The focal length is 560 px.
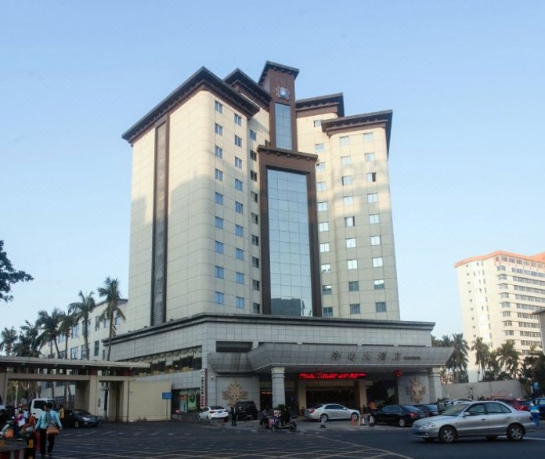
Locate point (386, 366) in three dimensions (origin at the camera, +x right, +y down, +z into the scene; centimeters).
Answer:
(1232, 1477, 6084)

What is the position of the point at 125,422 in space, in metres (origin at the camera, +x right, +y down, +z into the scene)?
(-14.27, 18.76, 54.69)

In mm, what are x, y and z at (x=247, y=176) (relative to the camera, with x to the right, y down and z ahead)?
(-3295, -7061, 75188)

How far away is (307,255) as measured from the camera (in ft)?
257

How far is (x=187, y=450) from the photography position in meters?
22.0

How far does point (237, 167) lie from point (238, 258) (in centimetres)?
1237

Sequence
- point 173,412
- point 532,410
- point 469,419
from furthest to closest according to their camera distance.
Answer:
point 173,412 → point 532,410 → point 469,419

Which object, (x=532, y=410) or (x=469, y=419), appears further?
(x=532, y=410)

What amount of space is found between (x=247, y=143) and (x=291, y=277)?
19.3 metres

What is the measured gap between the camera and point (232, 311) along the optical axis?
66125 millimetres

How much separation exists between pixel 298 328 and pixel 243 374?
8.38 metres

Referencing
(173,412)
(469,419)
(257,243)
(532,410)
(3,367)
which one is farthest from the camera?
(257,243)

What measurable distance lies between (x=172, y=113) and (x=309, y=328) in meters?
34.2

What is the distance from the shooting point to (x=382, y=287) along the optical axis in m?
77.4

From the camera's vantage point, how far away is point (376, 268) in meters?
78.4

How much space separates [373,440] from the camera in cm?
2545

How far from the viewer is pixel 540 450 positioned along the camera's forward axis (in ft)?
61.7

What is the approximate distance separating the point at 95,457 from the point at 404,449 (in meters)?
11.0

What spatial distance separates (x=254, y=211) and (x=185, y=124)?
48.3 ft

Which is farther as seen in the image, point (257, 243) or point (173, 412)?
point (257, 243)

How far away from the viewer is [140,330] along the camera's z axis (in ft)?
223

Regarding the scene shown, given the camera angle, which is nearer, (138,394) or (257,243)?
(138,394)

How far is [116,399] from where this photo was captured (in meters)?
58.0
